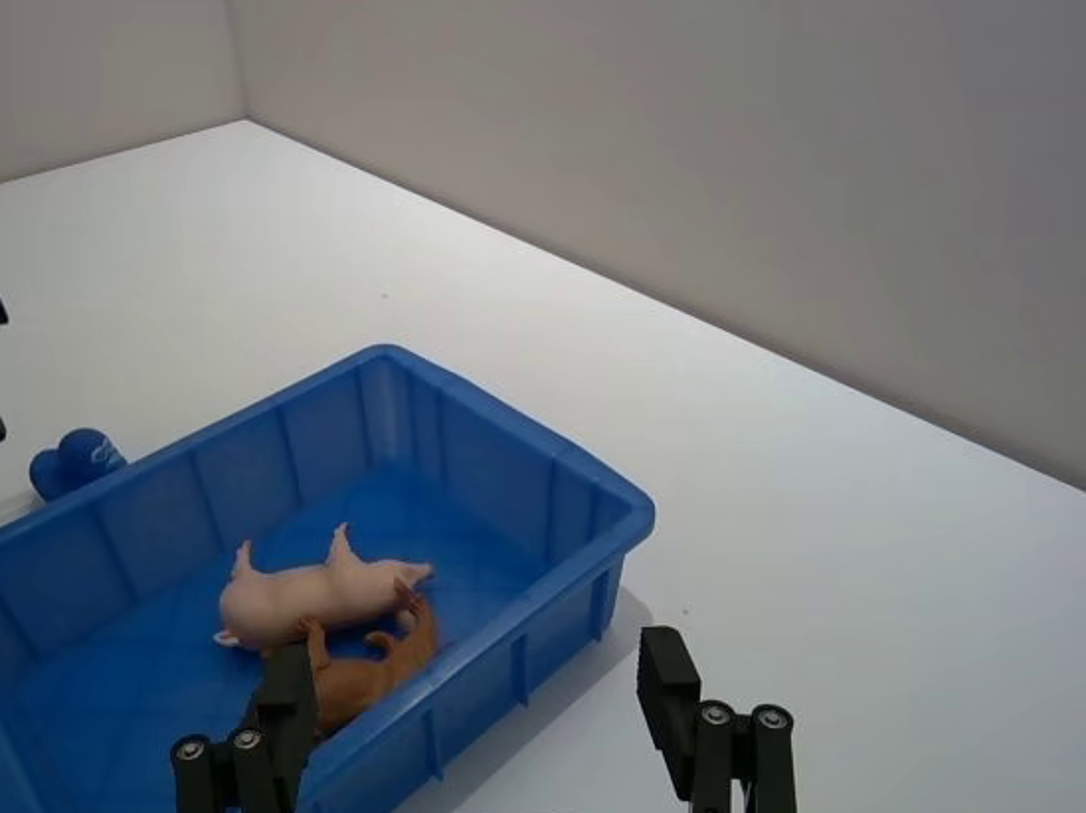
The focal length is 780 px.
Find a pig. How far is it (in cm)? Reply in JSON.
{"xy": [266, 608], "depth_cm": 33.0}
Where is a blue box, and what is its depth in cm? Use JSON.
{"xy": [68, 657], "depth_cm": 34.5}
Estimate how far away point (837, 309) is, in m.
0.480
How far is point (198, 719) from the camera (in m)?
0.323
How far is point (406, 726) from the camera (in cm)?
24.9
